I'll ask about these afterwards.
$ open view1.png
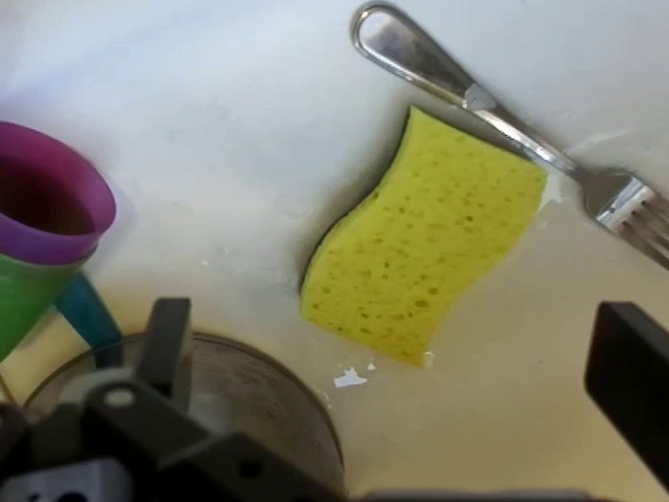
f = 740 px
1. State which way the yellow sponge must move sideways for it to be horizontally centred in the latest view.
left
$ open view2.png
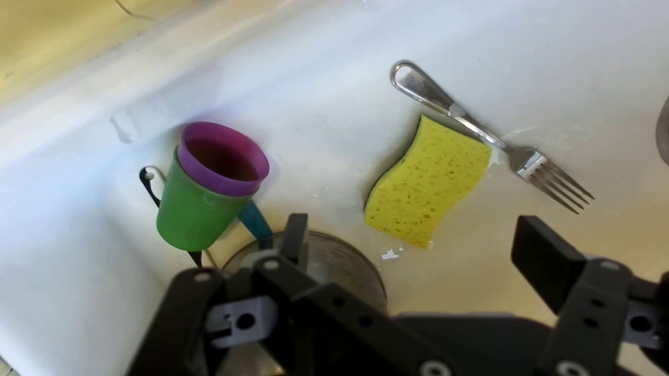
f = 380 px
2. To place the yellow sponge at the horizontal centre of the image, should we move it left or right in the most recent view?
left
